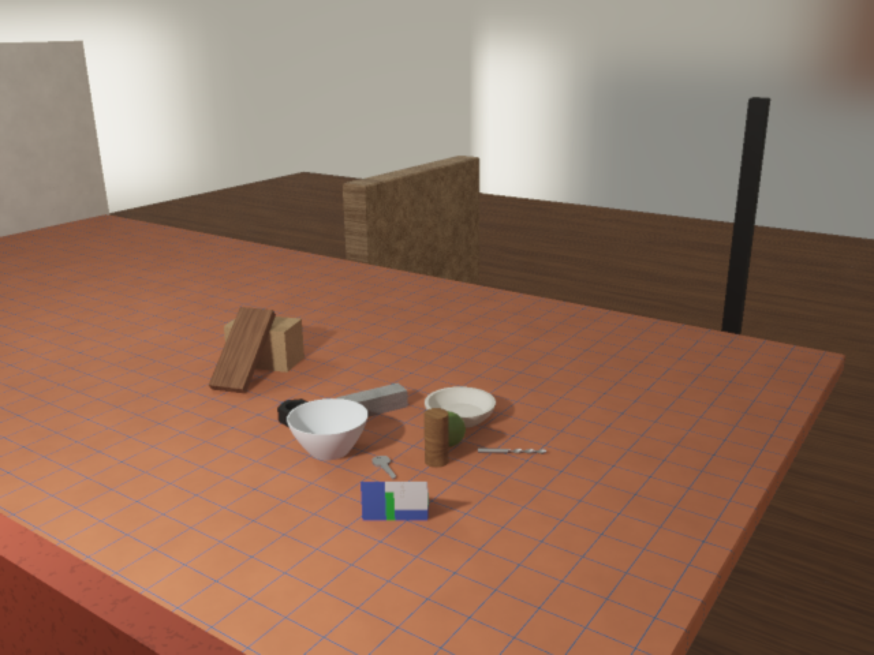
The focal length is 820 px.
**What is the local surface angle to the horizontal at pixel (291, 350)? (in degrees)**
89

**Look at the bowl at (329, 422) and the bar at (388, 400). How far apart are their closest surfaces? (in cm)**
3.2

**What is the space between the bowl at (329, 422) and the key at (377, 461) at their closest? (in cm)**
2.8

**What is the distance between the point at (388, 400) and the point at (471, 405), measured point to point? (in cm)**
10.9

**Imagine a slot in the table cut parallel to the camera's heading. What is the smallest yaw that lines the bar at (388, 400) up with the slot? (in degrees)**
61

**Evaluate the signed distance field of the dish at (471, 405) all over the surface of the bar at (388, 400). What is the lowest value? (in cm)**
3.1

